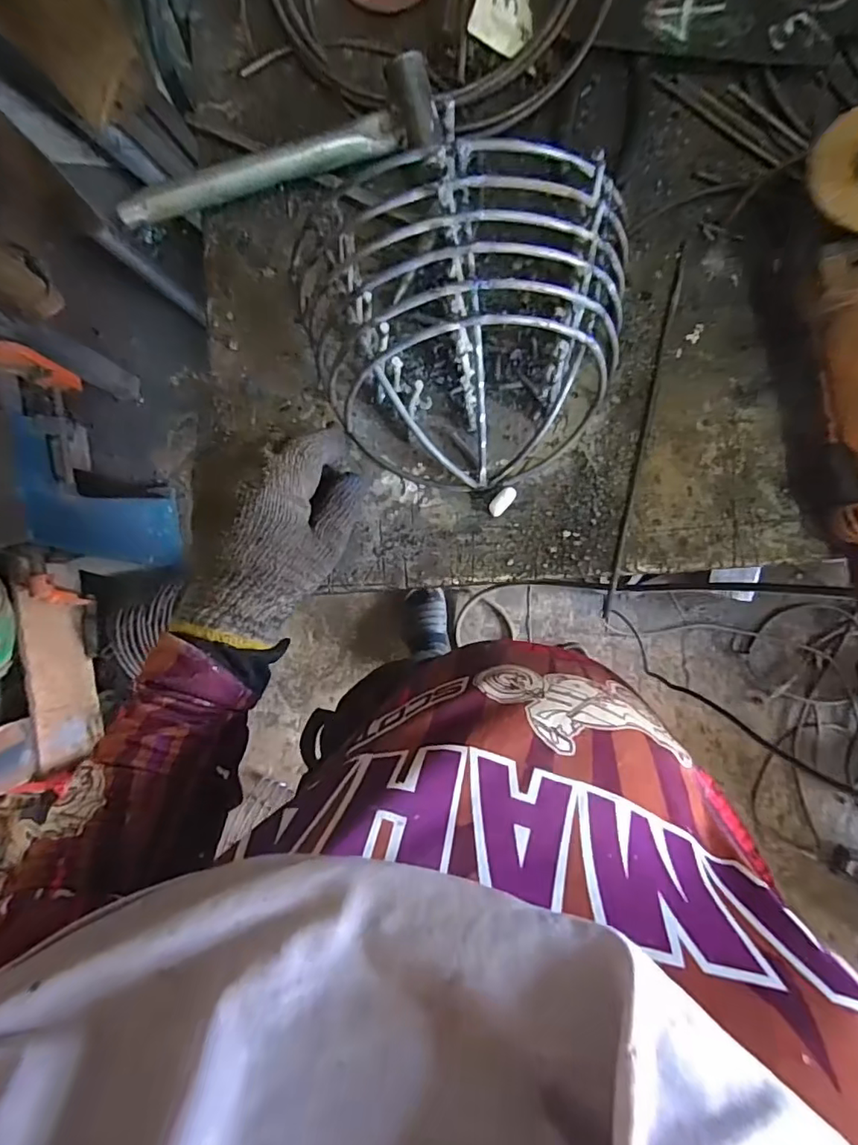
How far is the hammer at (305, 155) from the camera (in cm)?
40.9
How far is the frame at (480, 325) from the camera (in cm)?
36.4
